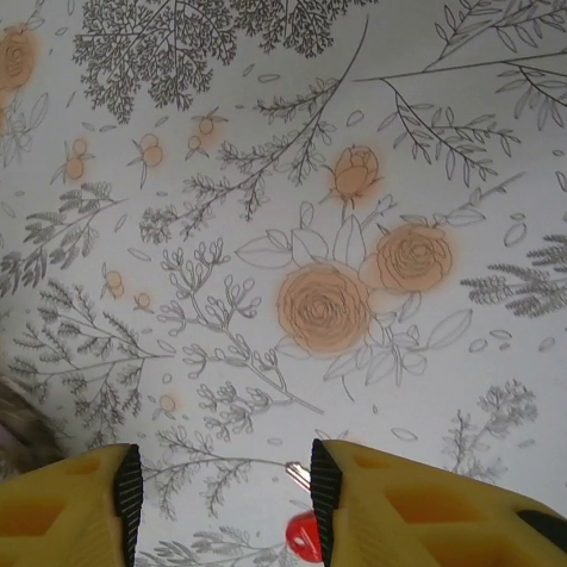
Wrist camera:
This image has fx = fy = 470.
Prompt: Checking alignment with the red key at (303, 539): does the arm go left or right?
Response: Confirmed: right.

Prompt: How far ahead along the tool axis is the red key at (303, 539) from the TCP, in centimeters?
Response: It's 7.7 cm.

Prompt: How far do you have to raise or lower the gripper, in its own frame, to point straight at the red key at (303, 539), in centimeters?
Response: Approximately 12.9 cm down.

